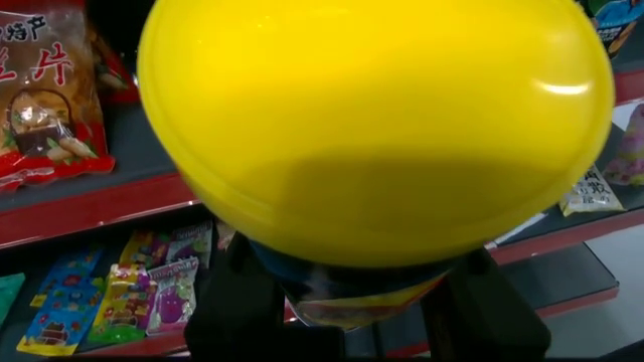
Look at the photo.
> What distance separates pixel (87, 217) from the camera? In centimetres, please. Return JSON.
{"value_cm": 36}
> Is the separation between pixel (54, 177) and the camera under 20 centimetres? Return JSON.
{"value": false}
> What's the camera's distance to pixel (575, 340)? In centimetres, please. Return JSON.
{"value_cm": 103}
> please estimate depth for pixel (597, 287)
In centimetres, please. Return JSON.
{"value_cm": 103}
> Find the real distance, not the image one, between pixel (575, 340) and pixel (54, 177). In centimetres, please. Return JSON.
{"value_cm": 137}
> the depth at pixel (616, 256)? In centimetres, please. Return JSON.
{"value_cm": 119}
